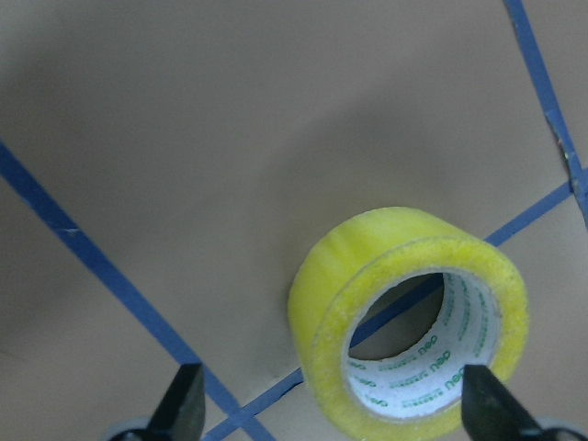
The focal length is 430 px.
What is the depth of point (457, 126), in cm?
21.7
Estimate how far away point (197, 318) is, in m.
0.223
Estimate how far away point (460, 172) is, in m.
0.227
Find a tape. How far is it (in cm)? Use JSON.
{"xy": [402, 395], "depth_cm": 21.9}
